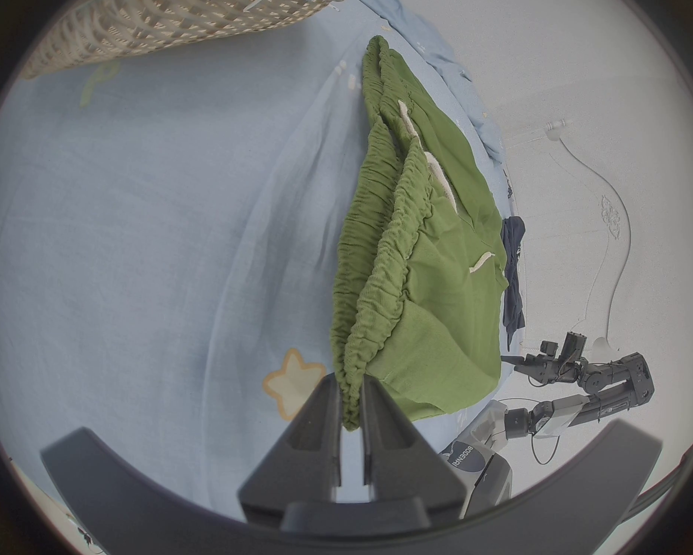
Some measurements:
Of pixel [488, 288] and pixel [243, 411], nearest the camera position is pixel [243, 411].
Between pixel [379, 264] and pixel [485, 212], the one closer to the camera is pixel [379, 264].
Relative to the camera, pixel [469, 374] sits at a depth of 5.2 inches.
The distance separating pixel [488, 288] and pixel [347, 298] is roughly 9.9 inches.
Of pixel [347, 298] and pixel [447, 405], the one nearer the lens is pixel [347, 298].
